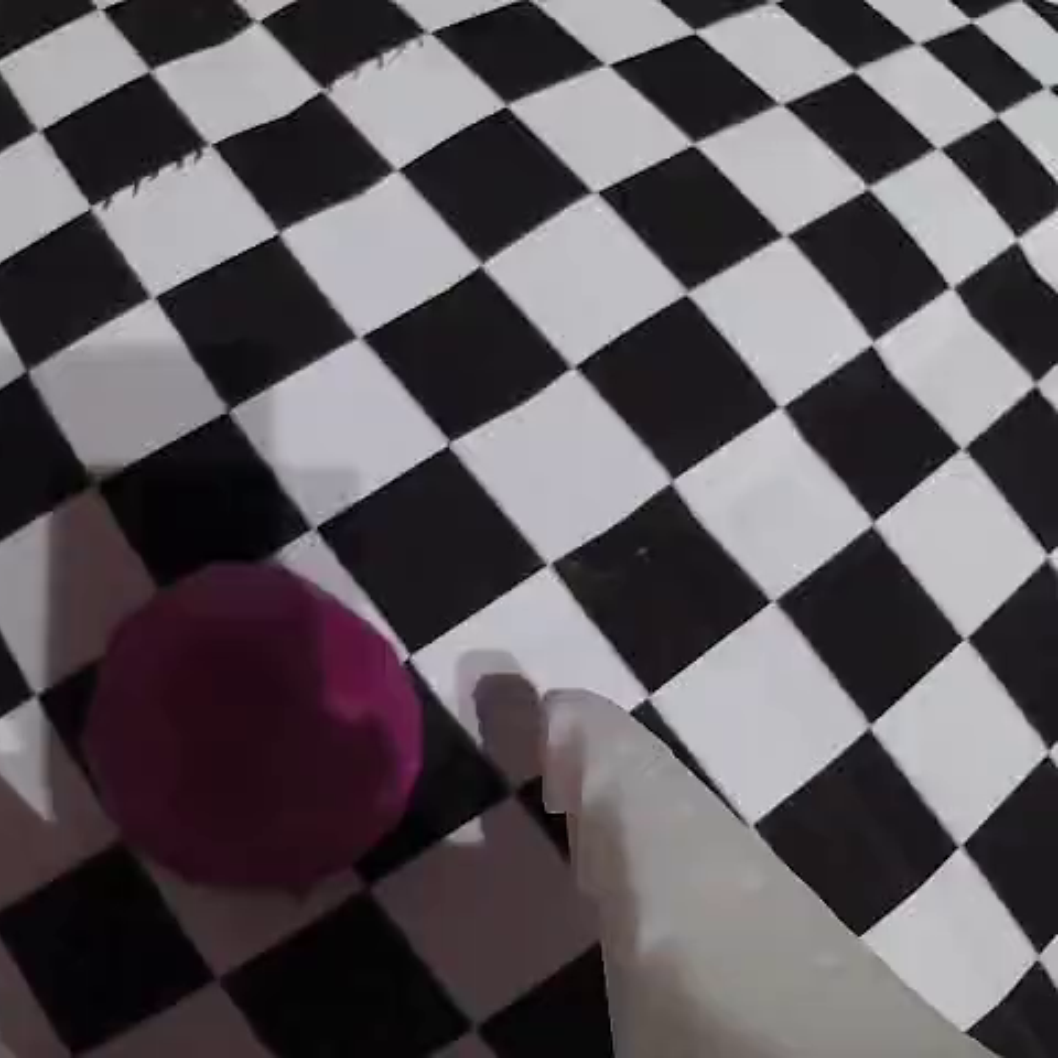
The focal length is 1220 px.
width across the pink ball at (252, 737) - 3 centimetres
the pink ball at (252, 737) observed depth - 11 centimetres
